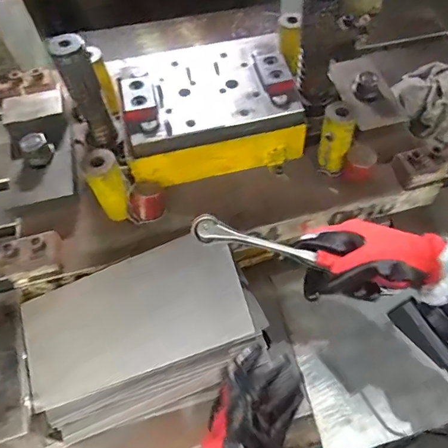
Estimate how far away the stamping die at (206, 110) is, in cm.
59.6
